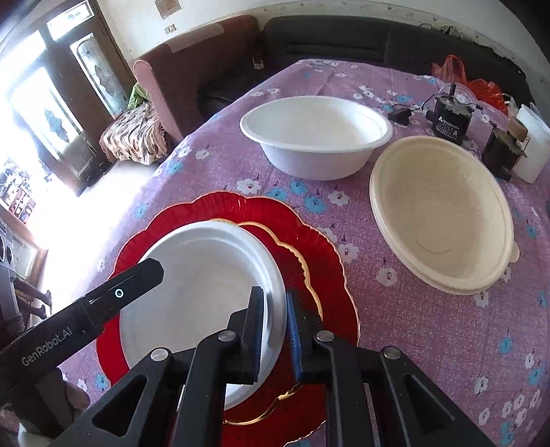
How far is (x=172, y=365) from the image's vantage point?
0.060m

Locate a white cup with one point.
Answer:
[534,147]

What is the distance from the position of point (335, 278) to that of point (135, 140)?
73.32 inches

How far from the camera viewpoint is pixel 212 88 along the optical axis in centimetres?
108.6

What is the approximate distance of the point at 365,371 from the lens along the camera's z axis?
0.061 m

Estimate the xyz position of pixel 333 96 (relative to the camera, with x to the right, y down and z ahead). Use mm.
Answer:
(104, -226, 332)

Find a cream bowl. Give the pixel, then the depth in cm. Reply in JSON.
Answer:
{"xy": [443, 211], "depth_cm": 17.4}

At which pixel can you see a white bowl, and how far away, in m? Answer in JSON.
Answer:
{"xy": [318, 136], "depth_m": 0.248}

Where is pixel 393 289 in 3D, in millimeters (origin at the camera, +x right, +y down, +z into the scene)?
(96, 51, 152)

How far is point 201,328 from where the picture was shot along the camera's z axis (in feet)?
0.491

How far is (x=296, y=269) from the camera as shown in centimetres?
14.8

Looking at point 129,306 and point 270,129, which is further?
point 270,129

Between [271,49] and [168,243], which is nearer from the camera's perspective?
[168,243]

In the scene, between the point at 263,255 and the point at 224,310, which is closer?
the point at 263,255

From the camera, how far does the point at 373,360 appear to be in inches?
2.55

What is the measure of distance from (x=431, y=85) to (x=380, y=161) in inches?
16.28

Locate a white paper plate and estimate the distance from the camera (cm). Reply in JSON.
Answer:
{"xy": [204, 296], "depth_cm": 15.8}

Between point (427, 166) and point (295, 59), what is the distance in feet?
4.403

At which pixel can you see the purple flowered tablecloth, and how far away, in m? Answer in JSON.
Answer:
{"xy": [436, 332], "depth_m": 0.123}

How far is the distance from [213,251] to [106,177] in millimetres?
2609

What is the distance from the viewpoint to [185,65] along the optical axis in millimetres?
914

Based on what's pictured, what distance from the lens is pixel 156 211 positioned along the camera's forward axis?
0.791 ft
